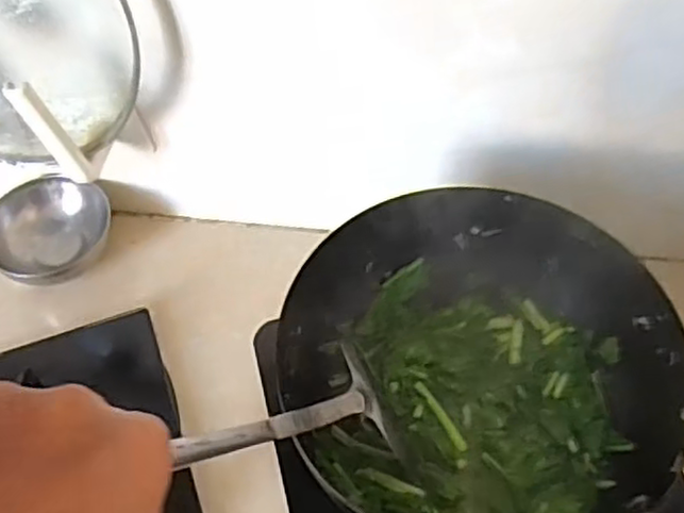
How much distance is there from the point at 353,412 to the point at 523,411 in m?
0.159

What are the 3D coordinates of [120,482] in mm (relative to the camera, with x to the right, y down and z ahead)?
(-63, 65, 213)

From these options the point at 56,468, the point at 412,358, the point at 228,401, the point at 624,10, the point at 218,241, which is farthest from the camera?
the point at 218,241

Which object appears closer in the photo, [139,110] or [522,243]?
[522,243]

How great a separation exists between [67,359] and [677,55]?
0.731 metres

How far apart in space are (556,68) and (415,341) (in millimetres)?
224

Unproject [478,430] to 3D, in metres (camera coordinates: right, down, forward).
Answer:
(0.094, 0.120, 0.517)

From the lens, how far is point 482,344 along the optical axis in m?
0.567

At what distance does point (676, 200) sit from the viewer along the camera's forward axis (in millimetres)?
641

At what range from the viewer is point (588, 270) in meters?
0.549

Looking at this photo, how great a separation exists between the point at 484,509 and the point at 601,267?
19.0cm

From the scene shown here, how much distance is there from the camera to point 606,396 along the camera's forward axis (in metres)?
0.535

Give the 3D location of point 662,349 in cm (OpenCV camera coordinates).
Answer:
(21.6, 6.3, 50.8)

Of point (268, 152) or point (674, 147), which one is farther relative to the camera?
point (268, 152)

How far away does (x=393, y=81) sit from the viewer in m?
0.587

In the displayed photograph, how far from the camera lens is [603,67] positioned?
53.1cm

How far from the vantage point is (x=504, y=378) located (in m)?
0.542

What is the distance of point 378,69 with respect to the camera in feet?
1.911

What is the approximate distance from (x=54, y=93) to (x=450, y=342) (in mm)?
359

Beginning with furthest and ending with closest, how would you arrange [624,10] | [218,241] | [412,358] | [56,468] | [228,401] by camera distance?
[218,241] > [228,401] > [412,358] > [624,10] > [56,468]

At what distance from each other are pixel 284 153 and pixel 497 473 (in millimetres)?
330

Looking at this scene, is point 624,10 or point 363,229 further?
point 363,229

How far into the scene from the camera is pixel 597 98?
0.557m
